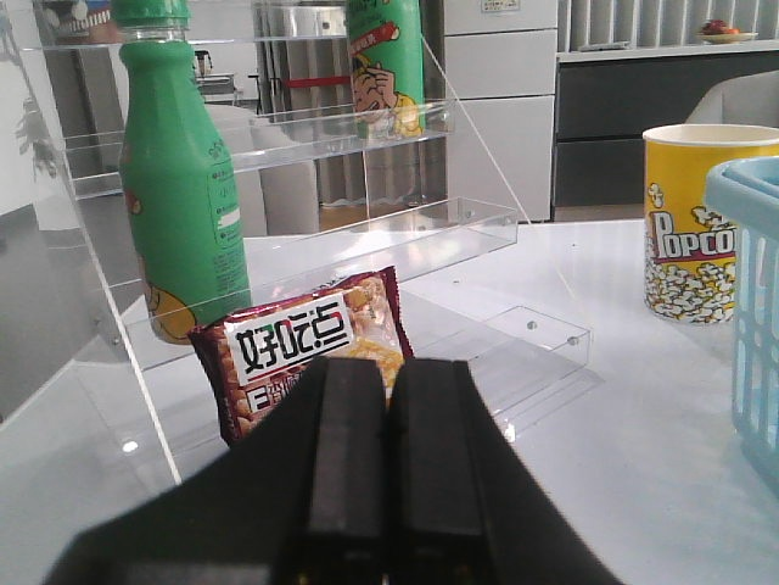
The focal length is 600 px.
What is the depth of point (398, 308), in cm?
41.6
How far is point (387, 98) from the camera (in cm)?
52.0
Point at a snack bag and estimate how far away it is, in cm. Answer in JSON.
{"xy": [256, 352], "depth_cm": 34.8}
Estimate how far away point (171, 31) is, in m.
0.332
